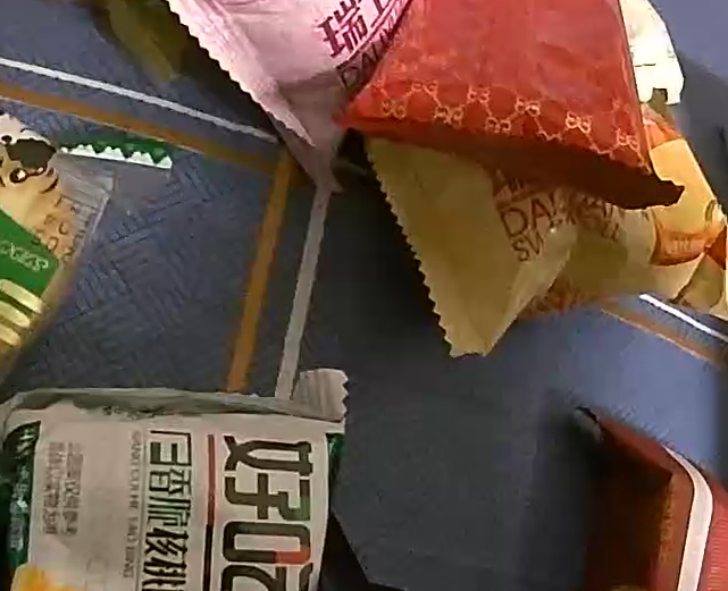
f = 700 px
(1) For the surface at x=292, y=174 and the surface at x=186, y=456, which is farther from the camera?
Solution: The surface at x=292, y=174 is more distant.
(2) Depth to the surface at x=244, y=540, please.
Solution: It's 9.6 centimetres away.
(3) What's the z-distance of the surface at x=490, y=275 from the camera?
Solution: I'd estimate 13.1 centimetres.
